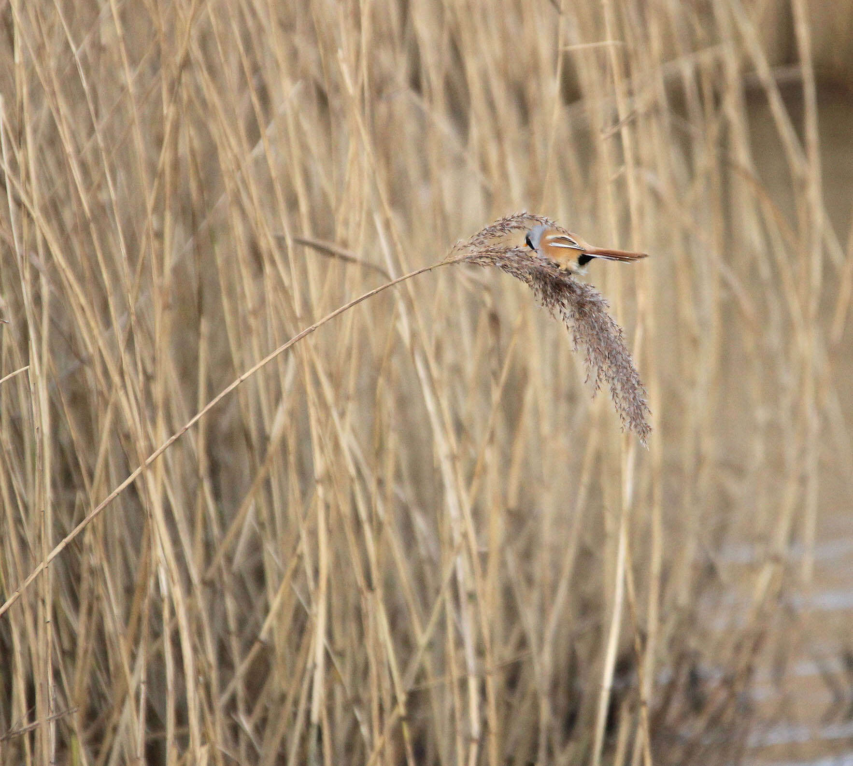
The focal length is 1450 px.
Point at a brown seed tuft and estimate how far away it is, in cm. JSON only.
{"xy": [570, 311], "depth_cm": 159.8}
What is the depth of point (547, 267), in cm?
157.5
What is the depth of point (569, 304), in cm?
159.8
